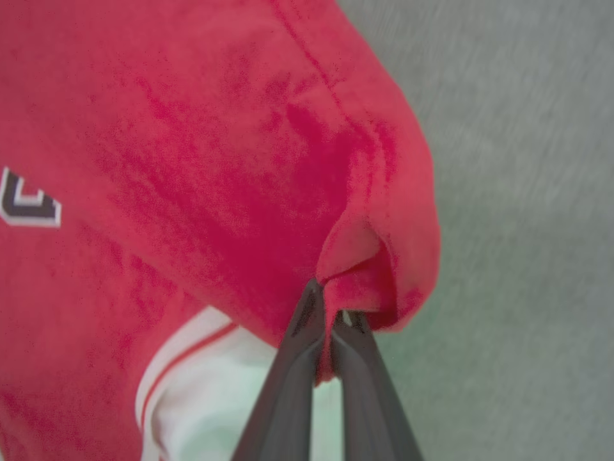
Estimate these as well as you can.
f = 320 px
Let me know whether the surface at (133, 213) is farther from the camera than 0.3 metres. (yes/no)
No
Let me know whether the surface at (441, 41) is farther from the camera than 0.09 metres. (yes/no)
Yes
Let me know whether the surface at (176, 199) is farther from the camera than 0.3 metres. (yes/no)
No
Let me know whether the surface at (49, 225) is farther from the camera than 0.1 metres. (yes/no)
Yes
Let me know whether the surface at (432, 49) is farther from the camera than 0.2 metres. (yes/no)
No
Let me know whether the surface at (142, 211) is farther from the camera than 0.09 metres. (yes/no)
Yes
